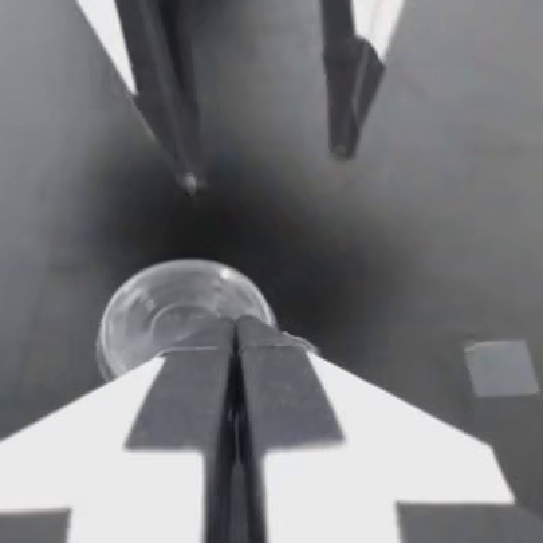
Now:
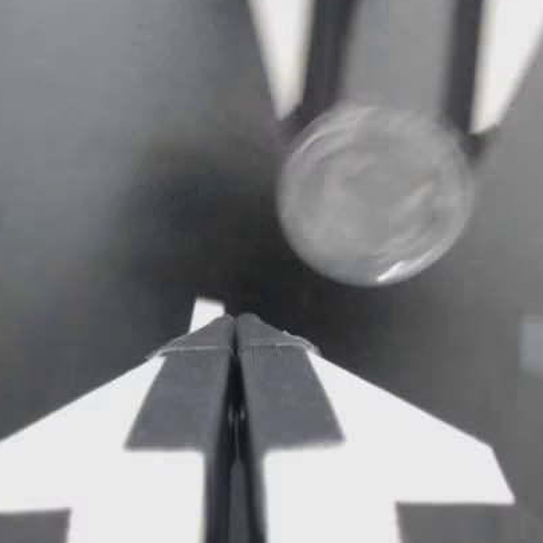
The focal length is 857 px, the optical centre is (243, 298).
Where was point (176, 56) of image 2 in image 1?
[51, 169]
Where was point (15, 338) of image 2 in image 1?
out of view
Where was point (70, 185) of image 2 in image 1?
out of view
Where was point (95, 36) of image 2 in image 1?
out of view
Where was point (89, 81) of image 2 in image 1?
out of view
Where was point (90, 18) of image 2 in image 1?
out of view
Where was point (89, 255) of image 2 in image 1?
out of view
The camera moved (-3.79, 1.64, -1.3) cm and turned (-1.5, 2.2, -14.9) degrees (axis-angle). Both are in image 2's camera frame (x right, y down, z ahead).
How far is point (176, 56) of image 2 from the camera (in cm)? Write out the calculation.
Same point in image 1: (51, 169)
Lens distortion: small
Corrected for the turn = (51, 169) rotated by (1.5, -2.2, 14.9) degrees = (59, 95)
Parallax in x = 59 - 176 = -117 px
Pixels from centre = 59 - 243 = -184 px
Depth = (focal length * move right - pixels from centre * move ahead) / parallax = (857 * (-3.79) - (-184) * (-1.3)) / (-117) = (-3248.03 - 239.2) / (-117) = -3487.23 / (-117) = 29.8 cm
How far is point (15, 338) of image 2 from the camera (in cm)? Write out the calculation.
Same point in image 1: out of view, so can't triangulate
Depth: about 23.0 cm
